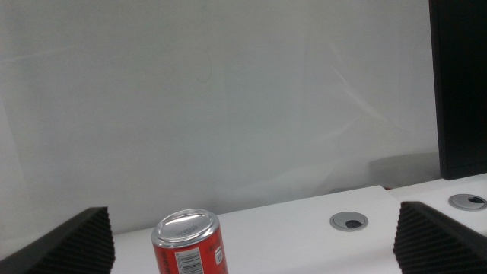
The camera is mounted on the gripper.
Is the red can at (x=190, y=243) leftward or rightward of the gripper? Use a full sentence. In the photo, the red can at (x=190, y=243) is found to the left of the gripper.
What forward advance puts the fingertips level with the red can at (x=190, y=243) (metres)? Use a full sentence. The approach-axis offset between the TCP and the red can at (x=190, y=243) is 0.119 metres.
